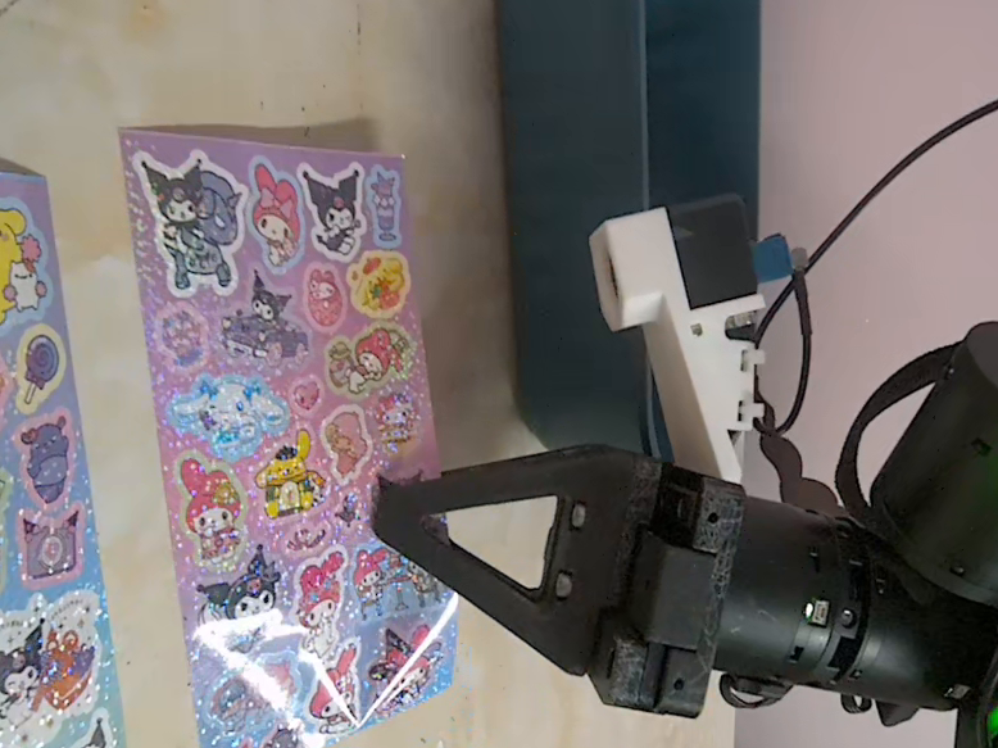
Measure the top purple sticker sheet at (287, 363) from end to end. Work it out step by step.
Actual size ≈ 17.1 cm
Opposite edges: (260, 144), (335, 741)
Apparent size = √((335 − 260)² + (741 − 144)²) = 602 px
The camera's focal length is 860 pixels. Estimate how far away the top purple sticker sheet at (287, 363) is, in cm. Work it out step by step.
Depth = focal length × actual size / apparent size = 860 × 17.1 / 602 = 24.4 cm
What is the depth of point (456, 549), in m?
0.271
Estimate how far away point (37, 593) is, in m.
0.186
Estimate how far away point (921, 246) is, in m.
0.699
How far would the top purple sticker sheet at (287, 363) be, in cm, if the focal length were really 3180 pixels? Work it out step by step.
Depth = focal length × actual size / apparent size = 3180 × 17.1 / 602 = 90.3 cm
